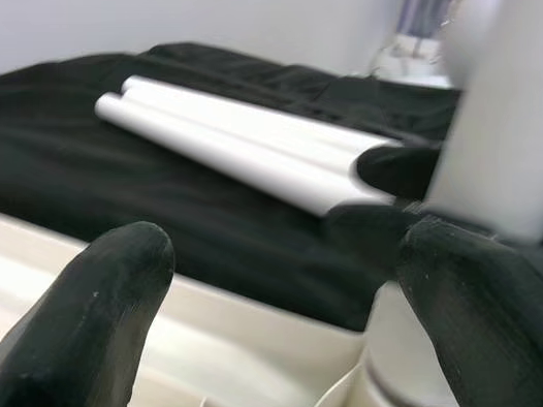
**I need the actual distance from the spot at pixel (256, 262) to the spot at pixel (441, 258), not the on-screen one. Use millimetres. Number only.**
206

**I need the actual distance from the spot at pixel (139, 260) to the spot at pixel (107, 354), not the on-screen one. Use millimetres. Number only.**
22

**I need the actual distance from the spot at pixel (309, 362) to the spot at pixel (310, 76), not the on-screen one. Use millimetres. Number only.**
634

